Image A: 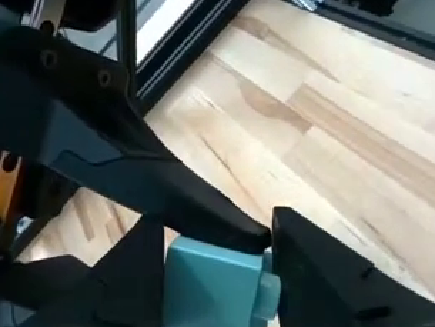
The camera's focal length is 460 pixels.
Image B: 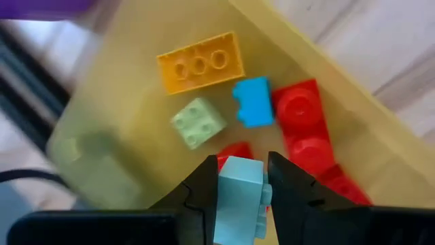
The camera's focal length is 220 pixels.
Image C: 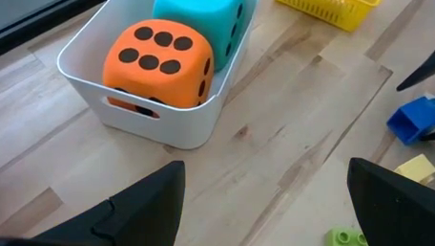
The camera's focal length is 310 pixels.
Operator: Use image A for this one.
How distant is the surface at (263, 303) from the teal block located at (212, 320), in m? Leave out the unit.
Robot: 0.011
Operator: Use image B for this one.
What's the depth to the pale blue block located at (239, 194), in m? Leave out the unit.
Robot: 0.090
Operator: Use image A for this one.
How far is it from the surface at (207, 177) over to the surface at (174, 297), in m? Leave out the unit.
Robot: 0.380
